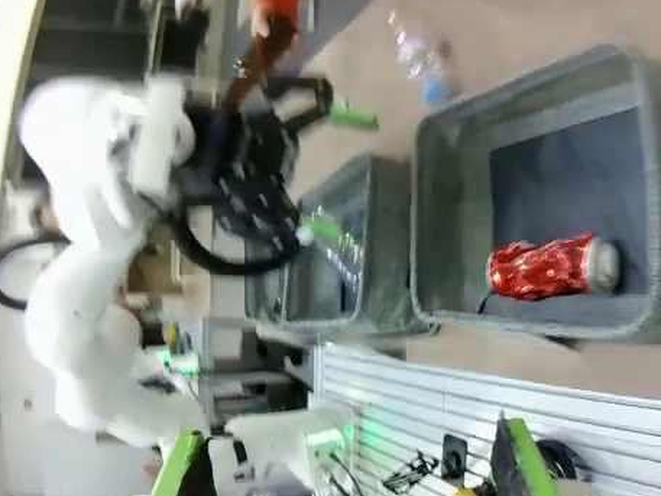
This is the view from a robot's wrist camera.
Between point <232, 350> and point <460, 248>, what's the distance (metres)? Number only.
Answer: 2.243
please estimate depth for point <460, 248>
Measure in metres. Number only.
Answer: 0.577
Quick check: how far is point <292, 435> from point <77, 164> (metres)? Number only.
Answer: 0.815
Guess how far point <653, 365> is from the lens. Measure in metres. Number only.
Answer: 0.368
In this picture, how far from the camera is point <77, 164> (metres)? Number only.
Answer: 0.438
Note to self: check how much farther point <232, 350> is from the camera than point <292, 435>. Measure in metres. Number only.
Answer: 1.578
Give me the depth of point <440, 333>. Measure in metres. Number only.
Answer: 0.637
Estimate the distance from the camera to point <408, 22>. Measure in metres. Number only.
Answer: 0.737
